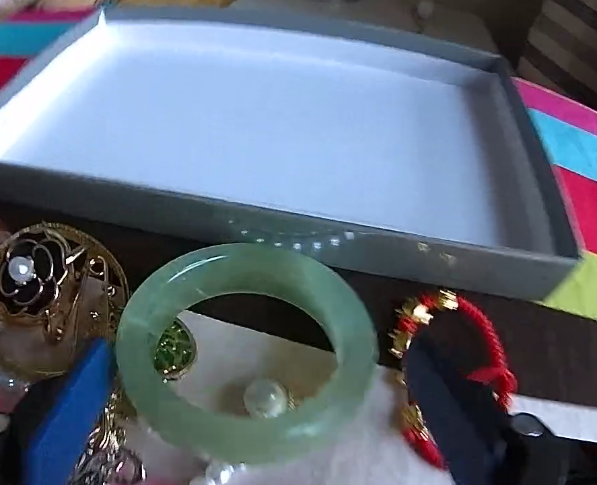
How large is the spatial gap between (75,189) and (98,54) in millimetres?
159

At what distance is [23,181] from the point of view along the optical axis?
0.496 feet

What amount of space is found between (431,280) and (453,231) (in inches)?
1.29

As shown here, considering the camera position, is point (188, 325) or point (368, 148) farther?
point (368, 148)

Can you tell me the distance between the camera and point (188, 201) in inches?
5.66

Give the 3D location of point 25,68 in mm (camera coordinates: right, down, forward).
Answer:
(-159, -103, 190)

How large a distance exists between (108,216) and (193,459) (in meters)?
0.104

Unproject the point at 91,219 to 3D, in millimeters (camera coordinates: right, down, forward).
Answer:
(-91, -10, 167)

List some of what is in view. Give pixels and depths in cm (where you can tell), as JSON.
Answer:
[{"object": "empty grey box", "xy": [257, 218], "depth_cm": 14.6}, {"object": "pale green jade bangle", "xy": [250, 360]}, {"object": "red cord bracelet", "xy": [459, 346]}]

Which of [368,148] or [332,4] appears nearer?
[368,148]

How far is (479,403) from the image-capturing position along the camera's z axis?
81 millimetres

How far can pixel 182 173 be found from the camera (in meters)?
0.188

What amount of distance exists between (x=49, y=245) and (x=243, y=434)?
0.085 metres

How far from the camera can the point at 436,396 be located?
0.302 ft

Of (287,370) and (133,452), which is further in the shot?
(287,370)

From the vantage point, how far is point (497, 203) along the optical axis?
0.629 ft

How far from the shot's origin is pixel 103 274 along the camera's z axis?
143 millimetres

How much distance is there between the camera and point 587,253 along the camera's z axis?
0.185 metres
